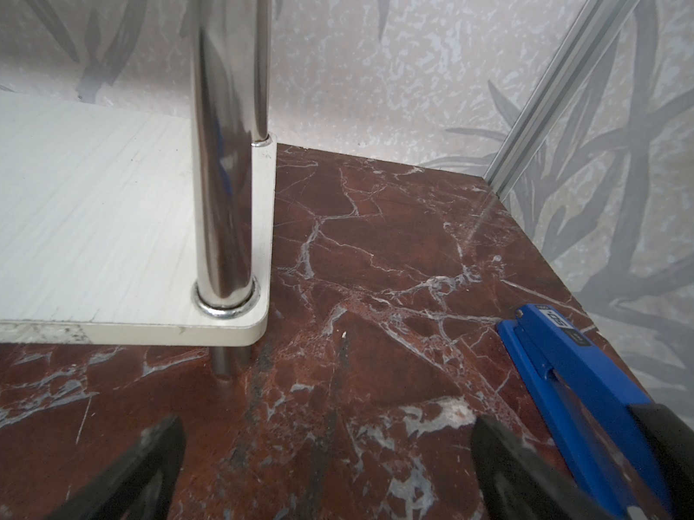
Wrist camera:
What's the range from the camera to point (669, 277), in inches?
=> 11.8
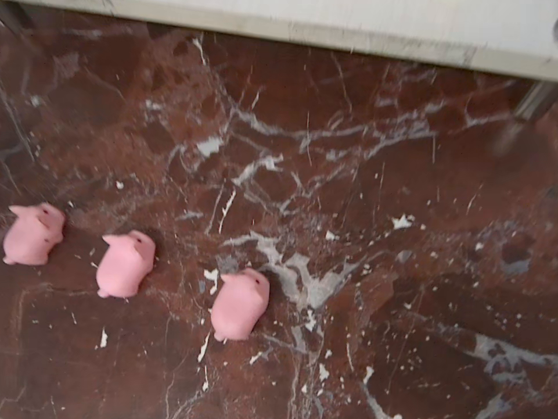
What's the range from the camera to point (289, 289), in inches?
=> 10.6
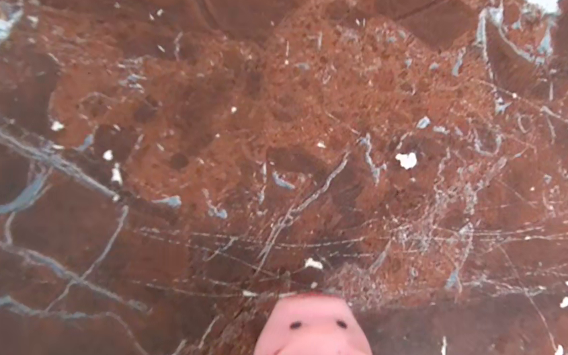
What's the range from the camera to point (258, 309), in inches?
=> 5.0
